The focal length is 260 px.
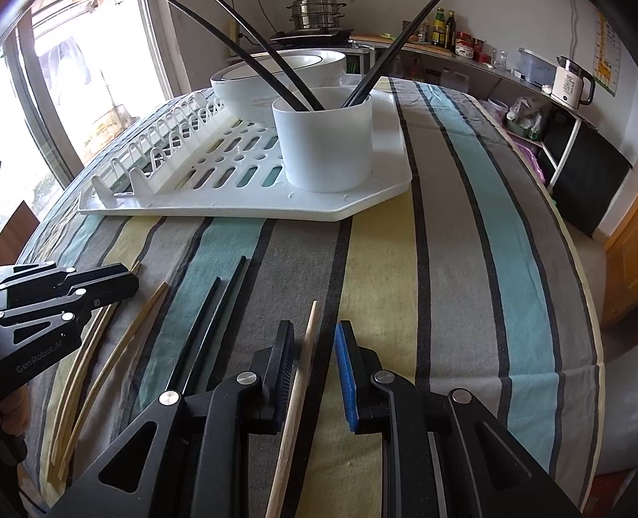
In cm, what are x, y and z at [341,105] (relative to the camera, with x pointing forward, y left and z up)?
(16.8, -1.8, 11.6)

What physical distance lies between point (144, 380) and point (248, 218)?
5.09 inches

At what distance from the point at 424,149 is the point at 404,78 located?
4.084ft

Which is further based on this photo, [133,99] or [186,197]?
[133,99]

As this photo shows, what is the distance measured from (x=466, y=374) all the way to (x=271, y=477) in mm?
109

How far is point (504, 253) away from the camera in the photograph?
14.9cm

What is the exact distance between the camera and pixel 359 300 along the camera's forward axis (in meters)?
0.137

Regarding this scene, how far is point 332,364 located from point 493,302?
4.13 inches

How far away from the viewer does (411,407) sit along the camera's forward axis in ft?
0.203

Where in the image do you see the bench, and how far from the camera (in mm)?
[459, 256], 150 mm

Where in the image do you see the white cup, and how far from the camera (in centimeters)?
(325, 142), 14.2 centimeters

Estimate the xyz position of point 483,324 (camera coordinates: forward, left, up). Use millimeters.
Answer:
(122, -95, -37)

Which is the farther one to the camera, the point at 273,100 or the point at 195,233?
the point at 273,100

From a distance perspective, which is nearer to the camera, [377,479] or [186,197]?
[377,479]

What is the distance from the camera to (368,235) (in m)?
0.164

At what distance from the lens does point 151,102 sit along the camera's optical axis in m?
0.970

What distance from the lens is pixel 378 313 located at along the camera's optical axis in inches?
5.19

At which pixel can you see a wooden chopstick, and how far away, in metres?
(302, 360), 0.117 metres

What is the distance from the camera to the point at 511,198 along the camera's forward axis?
0.183 metres

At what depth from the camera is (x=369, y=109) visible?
0.138 m
